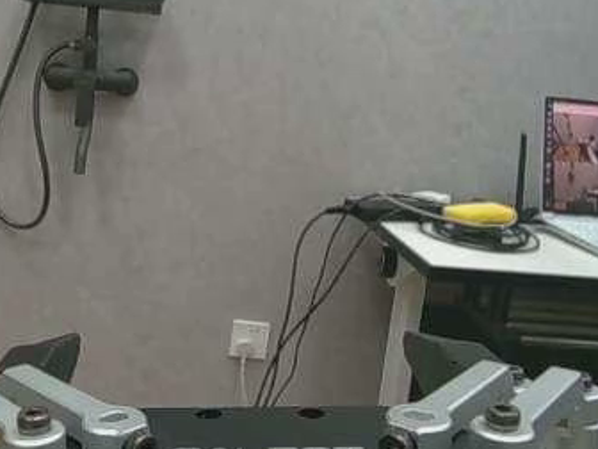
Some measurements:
**What distance is pixel (134, 248) from the camera at? In metres, please.**
1.51 m

**Is the camera more than 0.6 m away from pixel (202, 257)?**
Yes

**i need the depth for pixel (187, 237)
In metres, please.**
1.53 m

